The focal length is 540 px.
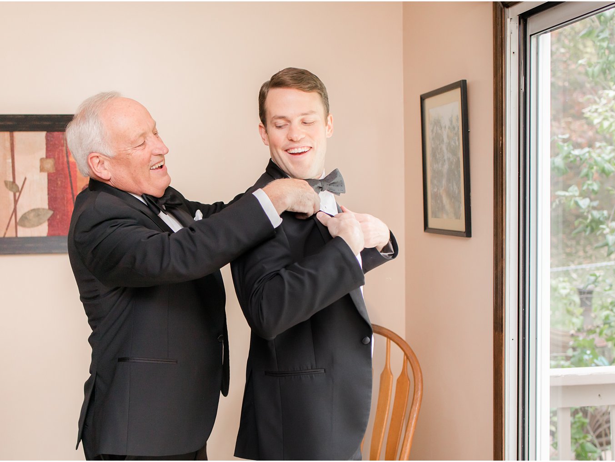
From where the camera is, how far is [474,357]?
2.22 meters

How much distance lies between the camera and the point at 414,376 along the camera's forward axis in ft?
6.94

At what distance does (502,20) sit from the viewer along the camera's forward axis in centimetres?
193

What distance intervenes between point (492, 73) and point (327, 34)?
108cm

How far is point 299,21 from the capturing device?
9.19 ft

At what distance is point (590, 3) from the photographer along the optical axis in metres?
1.60

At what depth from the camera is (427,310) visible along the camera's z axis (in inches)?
105

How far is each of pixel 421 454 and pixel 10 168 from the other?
8.11ft

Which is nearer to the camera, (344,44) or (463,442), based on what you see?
(463,442)

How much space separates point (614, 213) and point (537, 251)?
33cm

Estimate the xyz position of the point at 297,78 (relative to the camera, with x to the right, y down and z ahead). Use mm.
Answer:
(-25, -397, 1411)

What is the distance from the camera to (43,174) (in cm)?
265

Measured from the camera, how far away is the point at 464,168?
7.30 feet

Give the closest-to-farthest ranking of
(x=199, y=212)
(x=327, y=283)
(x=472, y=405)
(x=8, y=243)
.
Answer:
(x=327, y=283) → (x=199, y=212) → (x=472, y=405) → (x=8, y=243)

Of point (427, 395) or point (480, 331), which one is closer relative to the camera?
point (480, 331)

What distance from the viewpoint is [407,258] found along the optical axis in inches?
114

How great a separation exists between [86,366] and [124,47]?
1.60 meters

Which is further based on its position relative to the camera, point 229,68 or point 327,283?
point 229,68

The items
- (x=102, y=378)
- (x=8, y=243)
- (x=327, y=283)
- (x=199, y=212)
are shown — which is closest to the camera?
(x=327, y=283)

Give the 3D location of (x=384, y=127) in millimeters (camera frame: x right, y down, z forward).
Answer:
(411, -555, 2889)

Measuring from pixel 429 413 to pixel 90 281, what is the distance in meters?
1.77

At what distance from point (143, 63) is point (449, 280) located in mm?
1812

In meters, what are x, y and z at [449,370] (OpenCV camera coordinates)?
(0.64, 0.62, 2.43)
